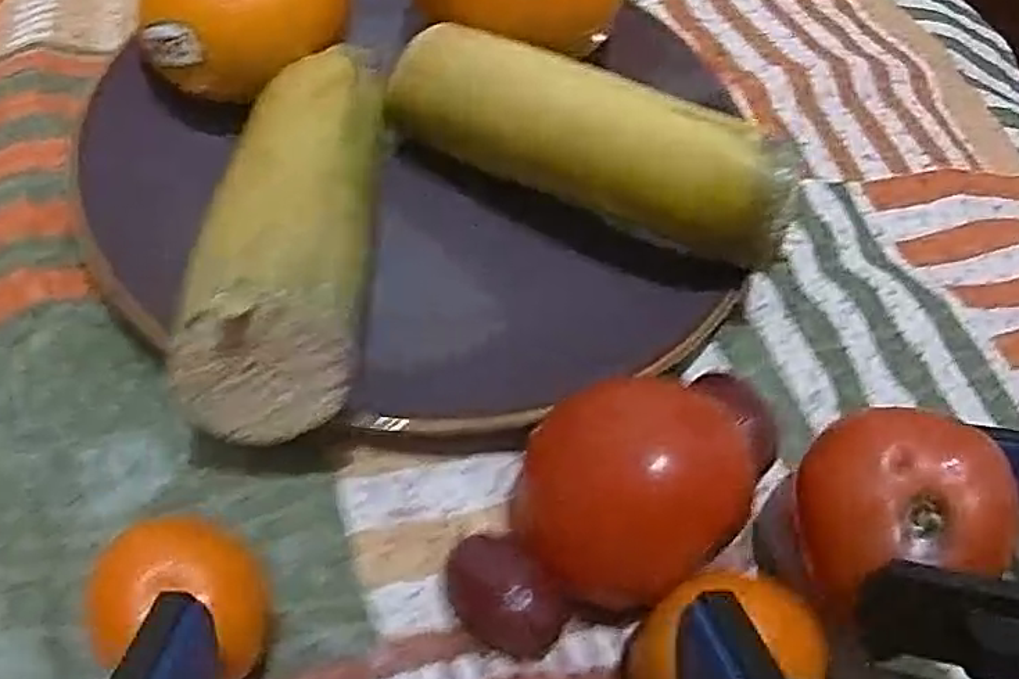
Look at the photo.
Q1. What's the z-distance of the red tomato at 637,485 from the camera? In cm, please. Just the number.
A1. 15.2

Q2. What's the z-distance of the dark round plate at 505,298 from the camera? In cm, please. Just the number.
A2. 21.3

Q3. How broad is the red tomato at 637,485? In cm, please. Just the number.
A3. 4.7

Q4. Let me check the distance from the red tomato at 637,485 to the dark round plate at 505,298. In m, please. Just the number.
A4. 0.076

